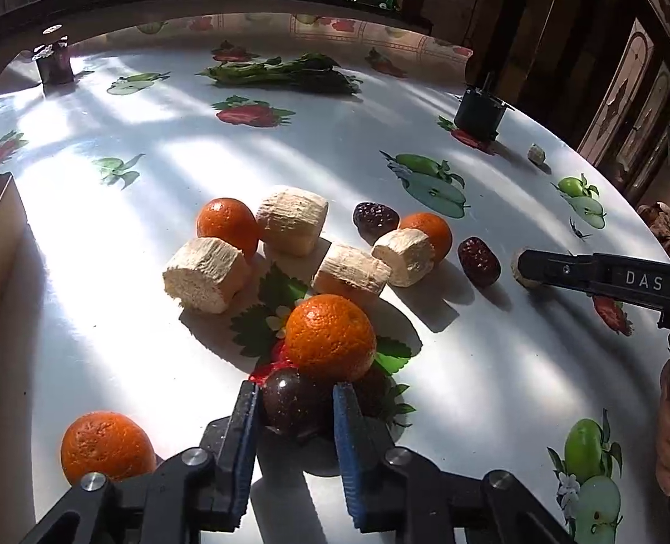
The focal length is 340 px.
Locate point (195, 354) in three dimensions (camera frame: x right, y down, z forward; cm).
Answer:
(-5.7, 3.3, 12.9)

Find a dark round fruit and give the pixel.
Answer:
[292,409]

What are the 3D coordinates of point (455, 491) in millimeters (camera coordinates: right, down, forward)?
(30, 51, 66)

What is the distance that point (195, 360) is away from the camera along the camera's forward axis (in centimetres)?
12.7

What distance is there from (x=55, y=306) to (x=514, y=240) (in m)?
0.305

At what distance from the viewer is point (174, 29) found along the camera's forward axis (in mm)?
424

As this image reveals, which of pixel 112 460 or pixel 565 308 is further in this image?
pixel 565 308

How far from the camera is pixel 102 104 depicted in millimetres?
276

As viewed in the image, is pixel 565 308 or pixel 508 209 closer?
pixel 565 308

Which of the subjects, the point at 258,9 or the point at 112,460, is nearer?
the point at 112,460

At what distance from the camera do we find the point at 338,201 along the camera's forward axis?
219mm

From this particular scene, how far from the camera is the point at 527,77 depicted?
1006 millimetres

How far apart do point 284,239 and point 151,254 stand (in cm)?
7.0

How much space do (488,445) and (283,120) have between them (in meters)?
0.293

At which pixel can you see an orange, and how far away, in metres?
(330, 338), 0.118 metres

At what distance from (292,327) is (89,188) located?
0.584 ft

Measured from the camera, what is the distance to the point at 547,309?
7.95 inches

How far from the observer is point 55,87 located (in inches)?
12.58

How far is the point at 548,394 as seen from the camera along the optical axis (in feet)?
0.511
